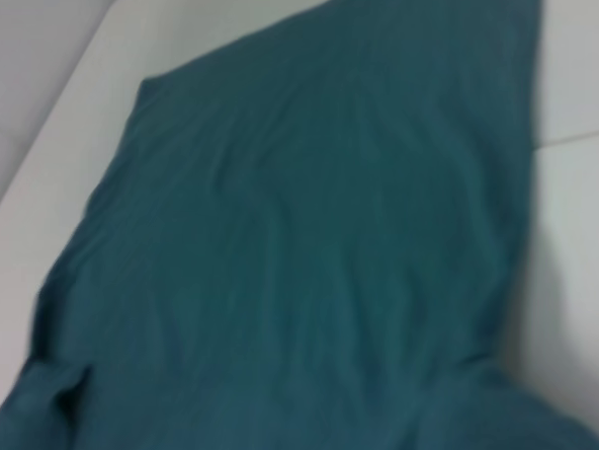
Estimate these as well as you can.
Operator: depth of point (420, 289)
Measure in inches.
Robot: Approximately 15.0 in.
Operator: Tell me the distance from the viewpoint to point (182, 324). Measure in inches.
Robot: Approximately 19.9 in.
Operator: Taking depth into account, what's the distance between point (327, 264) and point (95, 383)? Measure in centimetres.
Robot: Approximately 24.0 cm.
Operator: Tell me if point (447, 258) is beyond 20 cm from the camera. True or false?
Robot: True.
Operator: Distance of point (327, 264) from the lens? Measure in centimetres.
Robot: Approximately 44.4 cm.
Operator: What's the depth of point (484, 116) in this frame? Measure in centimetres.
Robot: Approximately 43.3 cm.
